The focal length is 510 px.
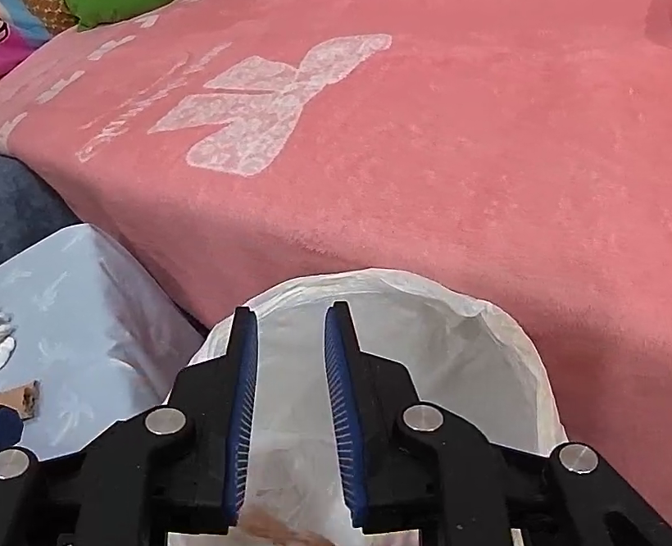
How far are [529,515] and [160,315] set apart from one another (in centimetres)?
52.0

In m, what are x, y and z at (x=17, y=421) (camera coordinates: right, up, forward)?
(-0.136, -0.070, 0.185)

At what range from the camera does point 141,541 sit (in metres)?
0.058

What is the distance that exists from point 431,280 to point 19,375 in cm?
36.8

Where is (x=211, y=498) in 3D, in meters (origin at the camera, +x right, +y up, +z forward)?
(-0.018, -0.035, 0.071)

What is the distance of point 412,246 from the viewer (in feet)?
1.105

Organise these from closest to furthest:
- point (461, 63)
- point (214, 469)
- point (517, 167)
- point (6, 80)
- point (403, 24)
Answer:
point (214, 469) → point (517, 167) → point (461, 63) → point (403, 24) → point (6, 80)

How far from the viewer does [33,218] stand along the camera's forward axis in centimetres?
81.2

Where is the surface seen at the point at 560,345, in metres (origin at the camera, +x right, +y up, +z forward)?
(0.136, -0.047, 0.287)

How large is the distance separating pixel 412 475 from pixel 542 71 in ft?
1.455

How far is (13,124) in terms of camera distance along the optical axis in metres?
0.785

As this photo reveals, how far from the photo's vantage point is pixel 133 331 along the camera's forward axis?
1.462 ft

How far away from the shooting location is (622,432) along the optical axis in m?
0.295

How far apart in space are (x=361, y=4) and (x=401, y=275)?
0.496 metres

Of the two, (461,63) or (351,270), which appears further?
(461,63)

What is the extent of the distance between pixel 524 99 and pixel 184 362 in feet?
1.420

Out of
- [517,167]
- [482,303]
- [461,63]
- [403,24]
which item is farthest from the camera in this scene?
[403,24]

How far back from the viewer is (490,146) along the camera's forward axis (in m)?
0.376

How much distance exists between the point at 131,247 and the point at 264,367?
1.086 feet

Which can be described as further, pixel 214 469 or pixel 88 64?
pixel 88 64

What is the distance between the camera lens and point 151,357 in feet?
1.437

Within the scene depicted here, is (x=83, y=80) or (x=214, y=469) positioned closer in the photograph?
(x=214, y=469)

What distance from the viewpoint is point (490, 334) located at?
0.303 metres
